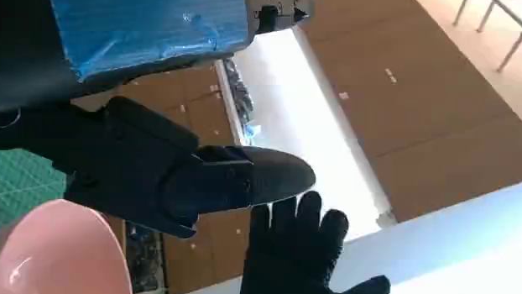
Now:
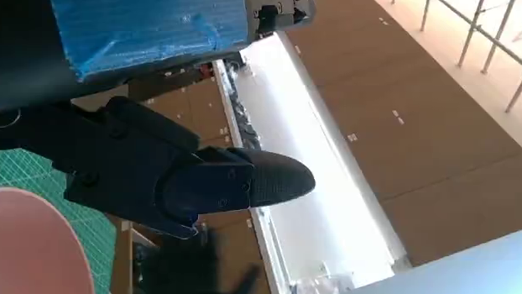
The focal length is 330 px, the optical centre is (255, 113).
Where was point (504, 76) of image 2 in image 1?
[499, 35]
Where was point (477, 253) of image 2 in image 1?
[461, 210]
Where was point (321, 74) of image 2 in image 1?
[315, 30]
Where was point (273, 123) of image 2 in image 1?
[264, 81]
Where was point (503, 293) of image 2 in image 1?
[481, 247]
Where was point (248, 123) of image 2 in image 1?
[239, 79]
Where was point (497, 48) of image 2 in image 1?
[495, 5]
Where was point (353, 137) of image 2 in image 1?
[345, 95]
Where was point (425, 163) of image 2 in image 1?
[415, 122]
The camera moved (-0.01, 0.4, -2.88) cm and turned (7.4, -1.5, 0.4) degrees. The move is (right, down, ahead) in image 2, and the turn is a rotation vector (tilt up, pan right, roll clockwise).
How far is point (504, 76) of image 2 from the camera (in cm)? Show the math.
Same point in image 1: (499, 35)
Lens distortion: small
Without the rotation = (499, 35) rotated by (-7.4, 1.5, -0.4) degrees = (507, 76)
Parallax in x = 507 - 504 = 3 px, too small to triangulate
Estimated depth ~ 252.2 cm
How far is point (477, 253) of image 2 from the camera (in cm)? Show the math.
Same point in image 1: (461, 210)
Lens distortion: small
Without the rotation = (461, 210) rotated by (-7.4, 1.5, -0.4) degrees = (485, 259)
Parallax in x = 485 - 477 = 8 px, too small to triangulate
Estimated depth ~ 89.7 cm
